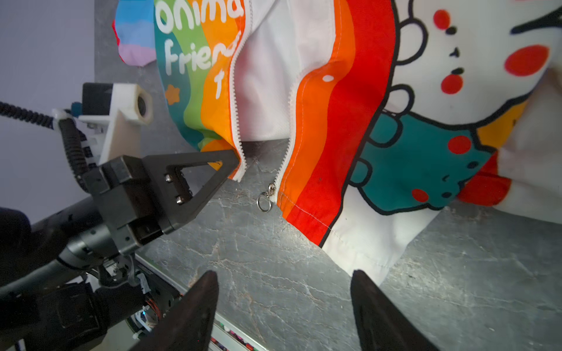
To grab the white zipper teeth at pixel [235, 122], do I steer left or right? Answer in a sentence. To grasp the white zipper teeth at pixel [235, 122], the jaws have to slide left.
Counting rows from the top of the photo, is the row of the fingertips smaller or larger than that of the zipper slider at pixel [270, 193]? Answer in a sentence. The row number is larger for the fingertips.
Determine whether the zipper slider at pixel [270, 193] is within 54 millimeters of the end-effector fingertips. No
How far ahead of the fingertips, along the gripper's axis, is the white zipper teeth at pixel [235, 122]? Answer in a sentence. The forward distance from the fingertips along the gripper's axis to the white zipper teeth at pixel [235, 122] is 13.1 centimeters.
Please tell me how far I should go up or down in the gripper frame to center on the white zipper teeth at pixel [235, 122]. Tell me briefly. Move the gripper 3.9 centimeters up.
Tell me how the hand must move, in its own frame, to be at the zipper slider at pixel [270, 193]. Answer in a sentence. The gripper should go 1.3 centimeters left, 3.2 centimeters down and 12.0 centimeters forward.
